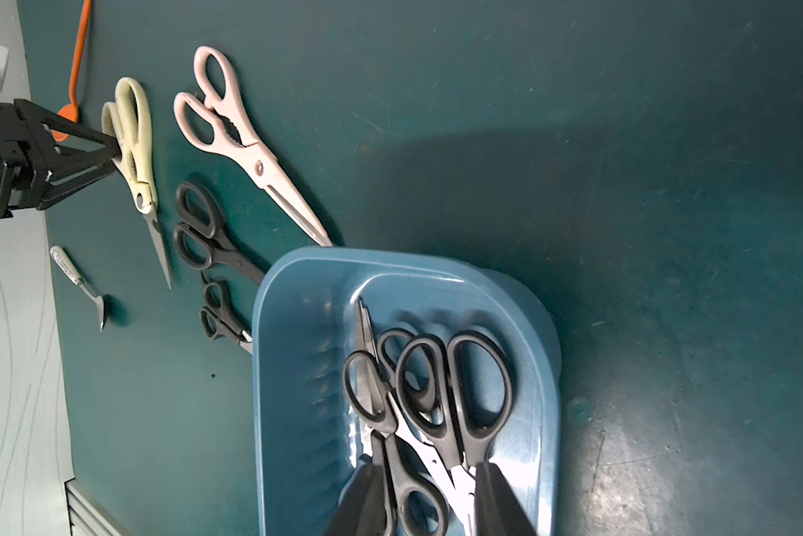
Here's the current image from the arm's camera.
Input: Euclidean distance, fingertips → the black-handled scissors near [207, 233] (mm)?
Output: 307 millimeters
